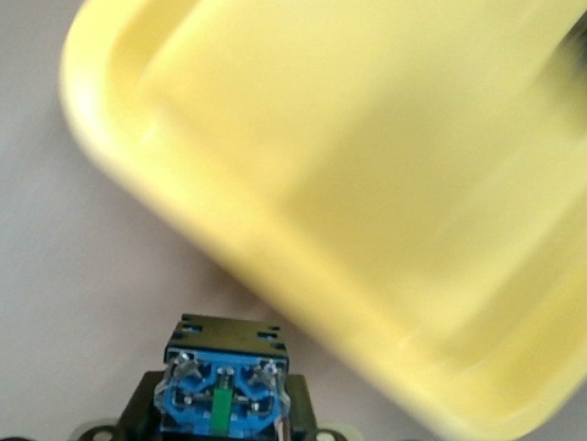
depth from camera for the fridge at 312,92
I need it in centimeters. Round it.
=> No fridge visible
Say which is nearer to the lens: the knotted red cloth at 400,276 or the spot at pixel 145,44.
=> Can't see any knotted red cloth
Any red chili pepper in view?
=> No
